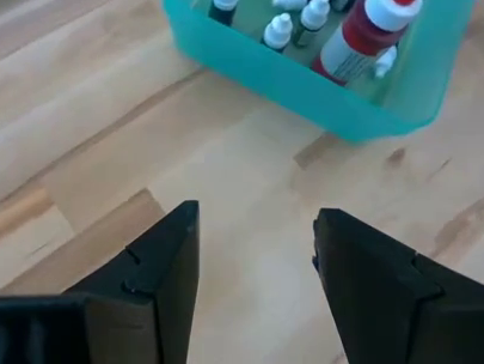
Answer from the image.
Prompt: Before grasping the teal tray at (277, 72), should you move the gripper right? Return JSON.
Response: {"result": true}

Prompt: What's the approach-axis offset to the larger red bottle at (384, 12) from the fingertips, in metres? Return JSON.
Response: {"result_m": 0.129}

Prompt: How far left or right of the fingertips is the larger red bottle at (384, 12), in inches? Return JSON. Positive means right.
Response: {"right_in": 3.0}

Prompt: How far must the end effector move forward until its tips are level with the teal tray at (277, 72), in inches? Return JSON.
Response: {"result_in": 5.9}

